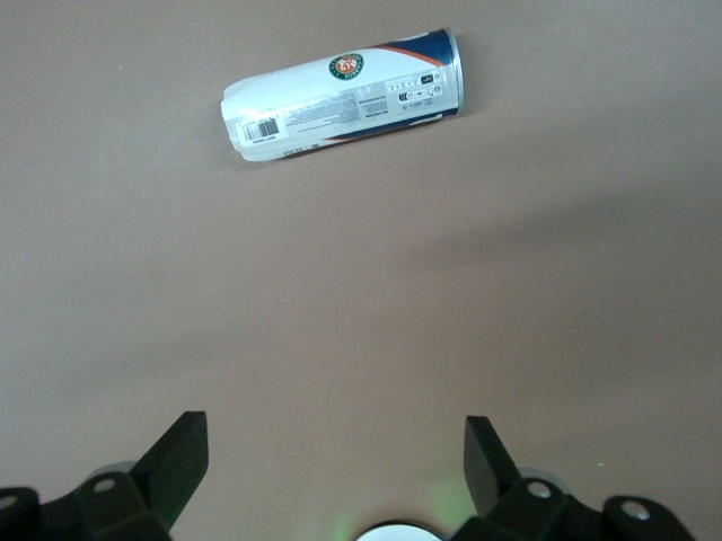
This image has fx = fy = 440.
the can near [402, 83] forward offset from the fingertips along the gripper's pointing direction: 22.1 centimetres
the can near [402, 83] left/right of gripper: right
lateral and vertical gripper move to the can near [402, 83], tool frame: right 4.2 centimetres, up 20.5 centimetres
